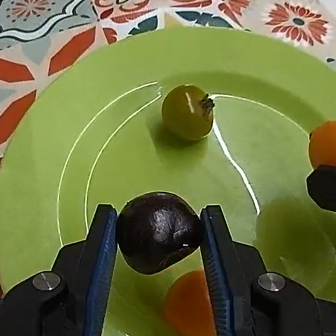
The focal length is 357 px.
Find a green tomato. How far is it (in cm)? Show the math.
Location: (189, 112)
Edges: (186, 142), (188, 84)
Size in the image = sqrt((188 - 186)^2 + (142 - 84)^2) = 58 px
Real size: about 2.9 cm
Depth = focal length * real size / size in the image = 357 * 2.9 / 58 = 17.8 cm
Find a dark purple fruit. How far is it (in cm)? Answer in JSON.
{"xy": [158, 233], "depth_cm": 10.8}
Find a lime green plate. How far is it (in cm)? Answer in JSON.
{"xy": [105, 102], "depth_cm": 19.4}
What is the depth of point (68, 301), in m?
0.074
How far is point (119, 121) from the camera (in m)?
0.193
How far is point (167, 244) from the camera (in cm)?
10.7
